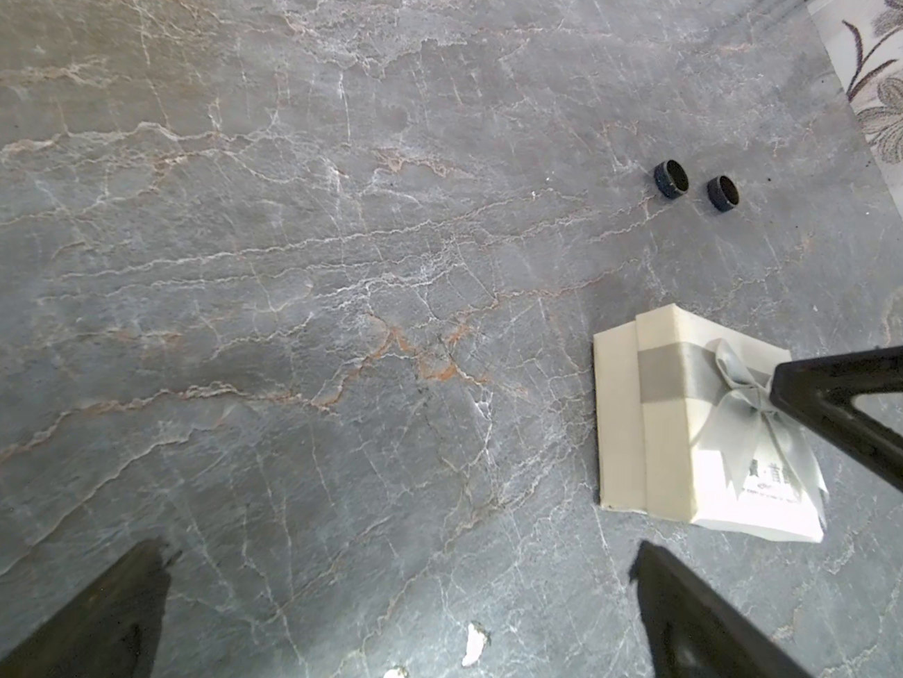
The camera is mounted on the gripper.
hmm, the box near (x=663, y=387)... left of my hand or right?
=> right
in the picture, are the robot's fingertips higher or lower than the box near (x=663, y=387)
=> lower
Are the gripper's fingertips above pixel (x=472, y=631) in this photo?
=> yes
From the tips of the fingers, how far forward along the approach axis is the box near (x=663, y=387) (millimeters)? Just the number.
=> 82
